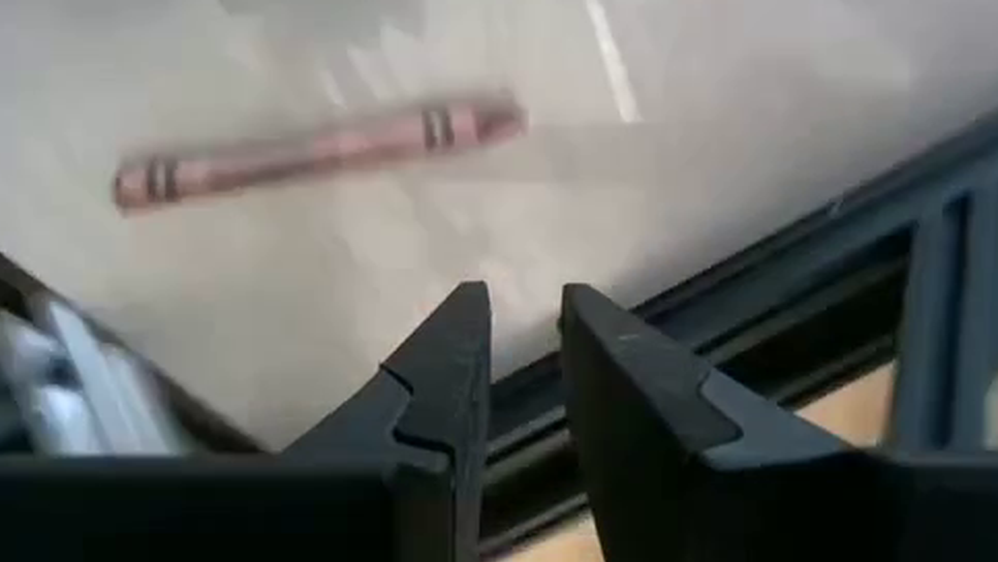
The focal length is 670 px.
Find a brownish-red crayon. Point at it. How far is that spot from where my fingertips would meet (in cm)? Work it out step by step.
Where the fingertips would meet: at (541, 323), depth ~ 10.9 cm
Brownish-red crayon: at (463, 125), depth ~ 15.6 cm
Forward = object depth - fingertip depth = 15.6 - 10.9 = 4.7 cm
Right of the fingertips ~ -1.4 cm
Down from the fingertips ~ -3.8 cm
Distance = sqrt(forward**2 + right**2 + down**2) = sqrt(4.7**2 + (-1.4)**2 + (-3.8)**2) = 6.2 cm
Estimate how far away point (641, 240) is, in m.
0.194
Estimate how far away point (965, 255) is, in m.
0.184
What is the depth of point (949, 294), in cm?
18.1
